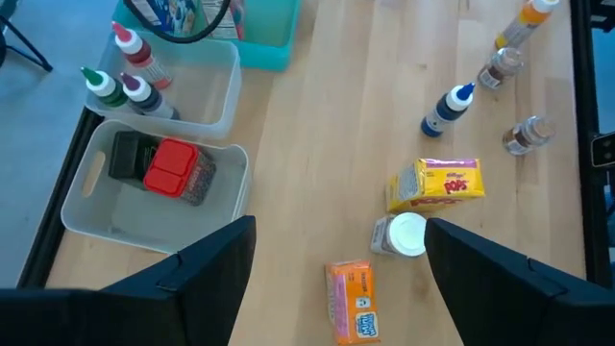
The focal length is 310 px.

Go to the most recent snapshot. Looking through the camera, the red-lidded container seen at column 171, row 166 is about 0.359 m away.
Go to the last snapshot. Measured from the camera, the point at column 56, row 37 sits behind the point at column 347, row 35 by 0.970 m.
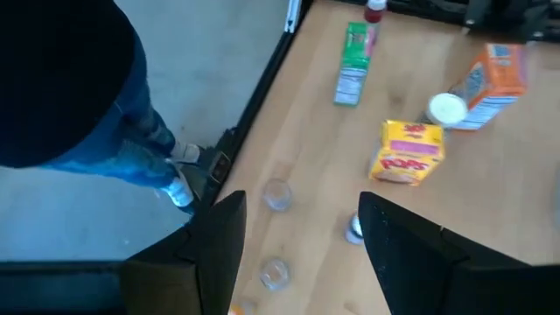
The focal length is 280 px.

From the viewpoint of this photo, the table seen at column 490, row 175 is 0.429 m away.
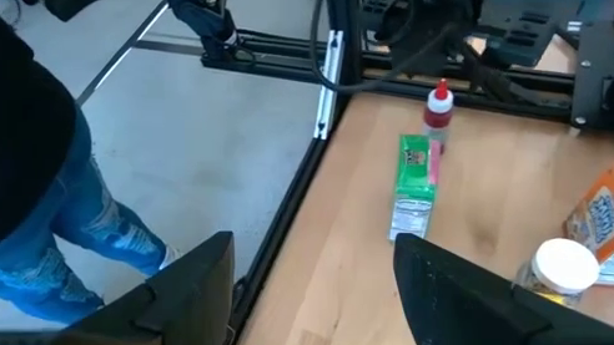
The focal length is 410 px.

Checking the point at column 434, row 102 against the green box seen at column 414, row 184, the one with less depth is the green box seen at column 414, row 184.
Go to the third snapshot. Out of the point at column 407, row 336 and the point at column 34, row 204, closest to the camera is the point at column 407, row 336.
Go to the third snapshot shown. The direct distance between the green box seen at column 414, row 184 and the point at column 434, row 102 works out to 0.143 m.
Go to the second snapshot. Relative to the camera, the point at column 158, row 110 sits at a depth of 1.565 m.
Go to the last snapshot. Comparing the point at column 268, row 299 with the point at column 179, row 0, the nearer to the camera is the point at column 268, row 299.
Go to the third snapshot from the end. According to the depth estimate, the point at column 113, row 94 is 0.387 m from the camera.
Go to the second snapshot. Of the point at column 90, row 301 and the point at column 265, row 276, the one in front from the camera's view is the point at column 90, row 301.
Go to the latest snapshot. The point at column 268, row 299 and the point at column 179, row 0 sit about 0.476 m from each other.
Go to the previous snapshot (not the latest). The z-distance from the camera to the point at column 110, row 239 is 1.321 m.
